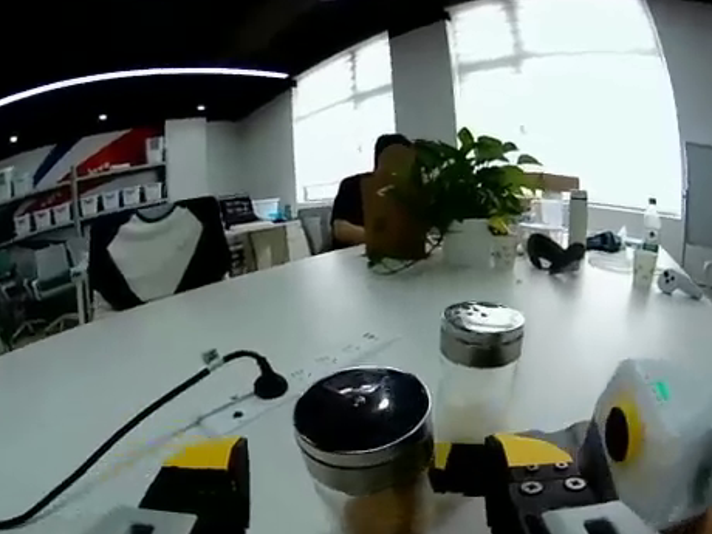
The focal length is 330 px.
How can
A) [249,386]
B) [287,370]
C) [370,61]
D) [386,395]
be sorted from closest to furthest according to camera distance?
[386,395] < [249,386] < [287,370] < [370,61]

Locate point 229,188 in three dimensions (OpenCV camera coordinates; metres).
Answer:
(-2.018, -1.291, 4.867)

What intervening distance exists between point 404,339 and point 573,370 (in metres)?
0.233

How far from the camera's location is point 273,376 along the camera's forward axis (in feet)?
1.063

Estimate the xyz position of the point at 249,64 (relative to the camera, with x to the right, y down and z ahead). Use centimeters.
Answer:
(-139.5, -267.4, 351.5)

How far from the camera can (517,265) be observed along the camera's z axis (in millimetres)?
817

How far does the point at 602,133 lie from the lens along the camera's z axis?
161.7 centimetres

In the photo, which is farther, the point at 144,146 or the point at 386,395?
the point at 144,146

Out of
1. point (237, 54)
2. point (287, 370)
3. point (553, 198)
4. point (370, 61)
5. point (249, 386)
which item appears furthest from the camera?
point (237, 54)

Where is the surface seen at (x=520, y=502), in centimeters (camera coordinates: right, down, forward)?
(4.1, 5.8, 5.8)

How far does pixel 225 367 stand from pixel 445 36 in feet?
9.692

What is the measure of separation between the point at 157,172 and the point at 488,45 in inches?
173.02

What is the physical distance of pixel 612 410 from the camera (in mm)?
90

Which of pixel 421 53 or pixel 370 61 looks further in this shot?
pixel 370 61

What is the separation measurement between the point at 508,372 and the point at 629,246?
4.439ft

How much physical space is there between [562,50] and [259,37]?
3.054m

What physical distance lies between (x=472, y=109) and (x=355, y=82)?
1.452 meters

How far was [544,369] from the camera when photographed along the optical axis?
1.061 ft

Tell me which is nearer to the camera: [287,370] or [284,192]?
[287,370]

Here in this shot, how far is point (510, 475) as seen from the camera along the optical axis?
0.069 meters

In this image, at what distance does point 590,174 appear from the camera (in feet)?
5.800

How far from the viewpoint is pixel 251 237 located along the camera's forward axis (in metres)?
3.280

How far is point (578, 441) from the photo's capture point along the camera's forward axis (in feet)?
0.410
